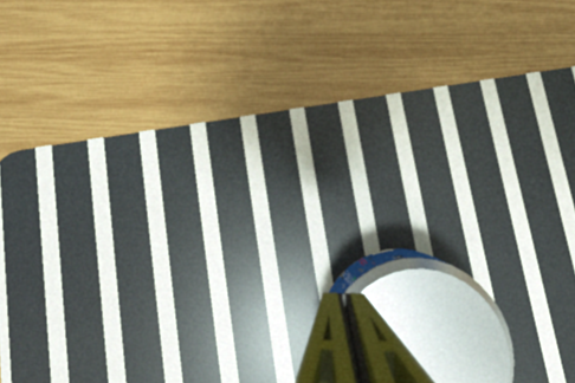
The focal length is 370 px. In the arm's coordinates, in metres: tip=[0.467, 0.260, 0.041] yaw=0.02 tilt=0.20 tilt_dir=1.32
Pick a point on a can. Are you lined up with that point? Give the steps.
Can: pixel (440, 329)
Where the gripper would land: (318, 251)
Error right in the image ≈ 0.050 m
Error up in the image ≈ -0.027 m
Image right, in the arm's axes = (cos(yaw), sin(yaw)) = (cos(0.02), sin(0.02)) = (1.000, 0.020)
Image up, in the arm's axes = (-sin(yaw), cos(yaw)) = (-0.020, 1.000)
Move = error right × image right + error up × image up = 0.050 × (1.000, 0.020) + (-0.027) × (-0.020, 1.000) = (0.051, -0.026) m
New position = tip + move = (0.467, 0.260) + (0.051, -0.026) = (0.518, 0.234) m
Distance to move = √(0.051² + (-0.026)²) = 0.057 m
Lined up (within 0.02 m)? 0.057 ≥ 0.02, so no
